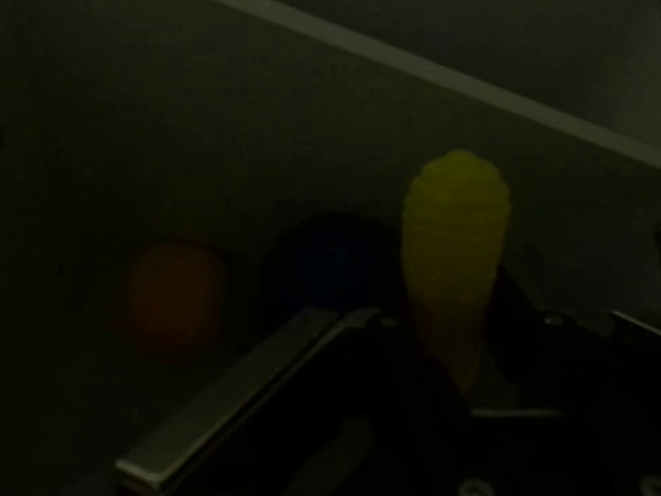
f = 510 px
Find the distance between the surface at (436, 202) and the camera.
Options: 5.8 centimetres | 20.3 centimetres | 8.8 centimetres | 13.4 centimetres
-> 13.4 centimetres
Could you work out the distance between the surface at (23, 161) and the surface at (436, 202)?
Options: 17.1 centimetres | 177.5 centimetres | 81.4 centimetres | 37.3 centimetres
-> 17.1 centimetres
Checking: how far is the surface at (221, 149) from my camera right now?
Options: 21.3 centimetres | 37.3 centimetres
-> 21.3 centimetres
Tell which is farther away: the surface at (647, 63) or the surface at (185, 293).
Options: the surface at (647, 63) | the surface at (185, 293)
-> the surface at (185, 293)
